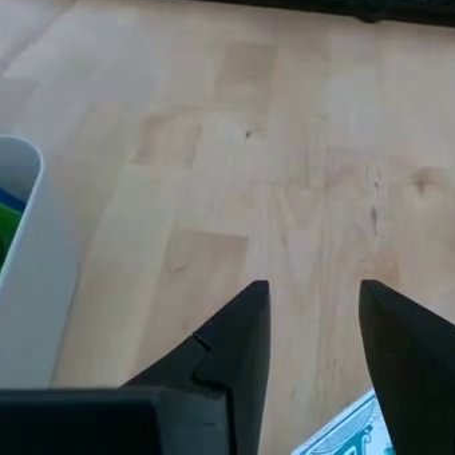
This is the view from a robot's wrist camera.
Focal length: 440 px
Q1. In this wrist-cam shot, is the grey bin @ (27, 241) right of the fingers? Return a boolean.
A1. false

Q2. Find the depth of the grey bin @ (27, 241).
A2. around 0.172 metres

